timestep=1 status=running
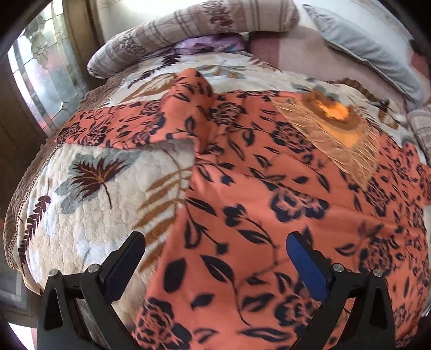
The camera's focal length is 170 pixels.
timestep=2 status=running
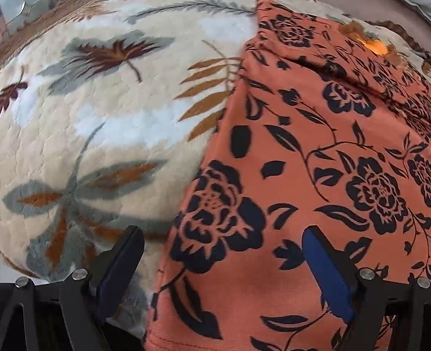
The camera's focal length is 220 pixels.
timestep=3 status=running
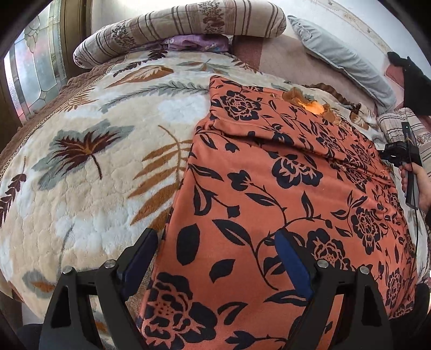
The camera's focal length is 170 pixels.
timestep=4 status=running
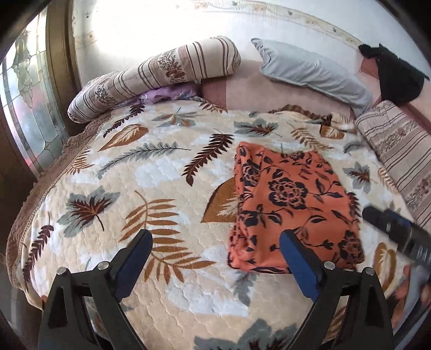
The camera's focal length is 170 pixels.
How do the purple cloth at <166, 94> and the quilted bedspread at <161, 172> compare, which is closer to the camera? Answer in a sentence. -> Of the purple cloth at <166, 94> and the quilted bedspread at <161, 172>, nearest the camera position is the quilted bedspread.
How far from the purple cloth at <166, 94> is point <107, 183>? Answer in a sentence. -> From point <107, 183> to the purple cloth at <166, 94> it is 15.0 inches.
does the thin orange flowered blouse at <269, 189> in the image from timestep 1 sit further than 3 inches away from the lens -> Yes.
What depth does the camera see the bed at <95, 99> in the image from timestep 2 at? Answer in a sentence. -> The distance from the camera to the bed at <95, 99> in the image from timestep 2 is 6.8 inches.
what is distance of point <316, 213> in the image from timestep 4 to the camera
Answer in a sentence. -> The camera's distance to point <316, 213> in the image from timestep 4 comes out to 8.8 inches.
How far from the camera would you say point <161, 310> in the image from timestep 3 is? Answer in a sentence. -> Point <161, 310> in the image from timestep 3 is at a depth of 3.2 inches.
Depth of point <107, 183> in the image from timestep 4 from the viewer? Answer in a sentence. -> Point <107, 183> in the image from timestep 4 has a depth from the camera of 12.4 inches.
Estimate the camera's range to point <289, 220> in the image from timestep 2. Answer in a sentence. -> Along the camera's viewing axis, point <289, 220> in the image from timestep 2 is 5.4 inches out.
